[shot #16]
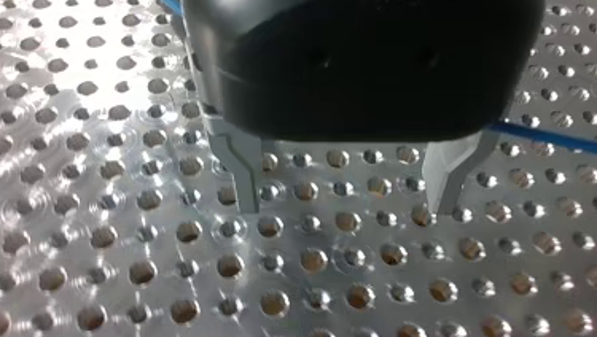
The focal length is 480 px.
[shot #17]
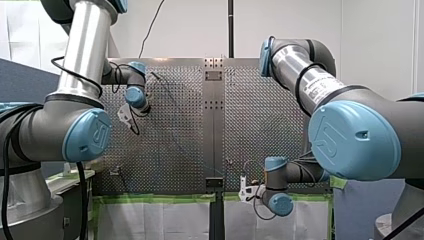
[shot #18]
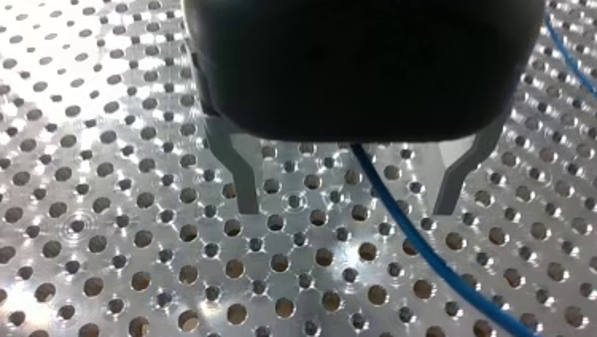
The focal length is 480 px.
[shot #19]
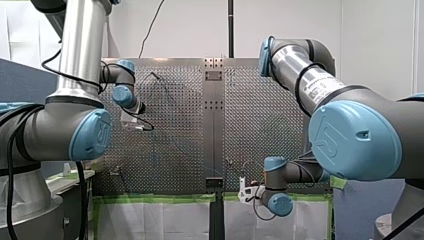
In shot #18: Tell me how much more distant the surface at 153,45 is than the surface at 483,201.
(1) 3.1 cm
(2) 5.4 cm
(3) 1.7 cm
(2) 5.4 cm
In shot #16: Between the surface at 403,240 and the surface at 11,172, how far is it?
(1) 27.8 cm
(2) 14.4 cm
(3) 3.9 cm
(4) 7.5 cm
(2) 14.4 cm
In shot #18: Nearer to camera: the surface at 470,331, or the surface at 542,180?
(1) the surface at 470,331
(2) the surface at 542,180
(1) the surface at 470,331
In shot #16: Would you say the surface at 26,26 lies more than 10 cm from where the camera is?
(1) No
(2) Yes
(2) Yes
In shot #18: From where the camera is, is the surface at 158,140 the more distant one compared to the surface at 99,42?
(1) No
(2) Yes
(1) No
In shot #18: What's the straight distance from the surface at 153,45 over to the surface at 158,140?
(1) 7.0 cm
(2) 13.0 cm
(1) 7.0 cm
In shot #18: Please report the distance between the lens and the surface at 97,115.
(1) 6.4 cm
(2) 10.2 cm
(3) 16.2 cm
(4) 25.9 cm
(4) 25.9 cm
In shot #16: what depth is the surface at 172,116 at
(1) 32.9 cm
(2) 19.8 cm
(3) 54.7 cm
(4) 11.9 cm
(2) 19.8 cm
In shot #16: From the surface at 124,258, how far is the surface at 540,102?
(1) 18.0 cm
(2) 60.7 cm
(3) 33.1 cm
(1) 18.0 cm
